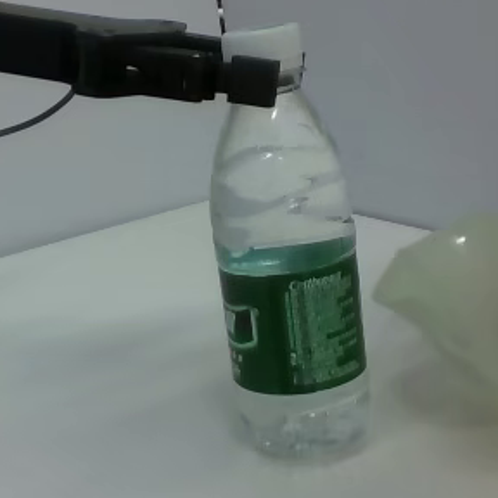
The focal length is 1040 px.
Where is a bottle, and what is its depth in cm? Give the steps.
Position in the image: (280, 217)
Opposite edges: (256, 31), (315, 457)
Span in the image = sqrt((315 - 256)^2 + (457 - 31)^2) = 430 px
Physical span ≈ 18.6 cm
Depth = focal length * physical span / span in the image = 1040 * 18.6 / 430 = 45.0 cm
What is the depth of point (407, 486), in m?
0.426
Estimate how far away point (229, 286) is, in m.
0.452
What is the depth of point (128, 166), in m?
0.940
